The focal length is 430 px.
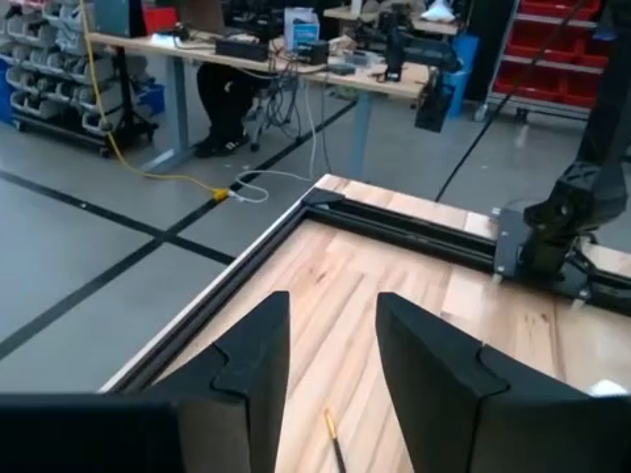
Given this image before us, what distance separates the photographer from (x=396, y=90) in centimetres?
178.6

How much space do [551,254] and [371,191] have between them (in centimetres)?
32.8

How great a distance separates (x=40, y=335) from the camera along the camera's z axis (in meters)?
1.486

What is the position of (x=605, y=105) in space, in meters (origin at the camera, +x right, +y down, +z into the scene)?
(0.334, -0.151, 0.502)

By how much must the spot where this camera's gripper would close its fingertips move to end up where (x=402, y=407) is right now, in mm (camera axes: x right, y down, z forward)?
(13, 15, -21)

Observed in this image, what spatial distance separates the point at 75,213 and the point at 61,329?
85.5 centimetres

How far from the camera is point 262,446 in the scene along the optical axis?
0.071 meters

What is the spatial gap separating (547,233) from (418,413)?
1.896ft

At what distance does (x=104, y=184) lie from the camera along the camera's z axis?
244.5 cm

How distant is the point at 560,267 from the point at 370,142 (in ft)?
9.345

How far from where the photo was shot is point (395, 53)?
6.263ft

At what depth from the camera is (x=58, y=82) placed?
259.4 centimetres

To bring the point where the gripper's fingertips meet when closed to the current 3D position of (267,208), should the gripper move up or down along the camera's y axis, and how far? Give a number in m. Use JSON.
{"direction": "up", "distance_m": 0.179}

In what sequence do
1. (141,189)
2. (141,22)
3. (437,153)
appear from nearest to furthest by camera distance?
(141,22) < (141,189) < (437,153)

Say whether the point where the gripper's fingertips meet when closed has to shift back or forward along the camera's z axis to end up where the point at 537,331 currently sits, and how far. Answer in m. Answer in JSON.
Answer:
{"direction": "forward", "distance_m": 0.437}

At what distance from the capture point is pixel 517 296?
60.5 centimetres

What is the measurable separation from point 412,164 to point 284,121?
1000 millimetres

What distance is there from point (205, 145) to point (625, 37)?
8.841ft

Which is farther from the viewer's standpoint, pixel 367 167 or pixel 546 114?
pixel 546 114

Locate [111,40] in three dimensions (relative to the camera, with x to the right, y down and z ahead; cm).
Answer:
(-105.7, -101.6, 214.4)

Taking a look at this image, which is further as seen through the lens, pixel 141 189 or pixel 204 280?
pixel 141 189

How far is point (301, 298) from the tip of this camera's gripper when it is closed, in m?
0.449

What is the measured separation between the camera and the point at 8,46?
264.8cm

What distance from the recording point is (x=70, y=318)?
1.567 m

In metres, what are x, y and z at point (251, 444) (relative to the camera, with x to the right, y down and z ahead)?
(-0.010, 0.031, 0.063)

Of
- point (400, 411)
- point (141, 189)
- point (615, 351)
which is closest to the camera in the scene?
point (400, 411)

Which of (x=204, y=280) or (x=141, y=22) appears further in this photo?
(x=141, y=22)
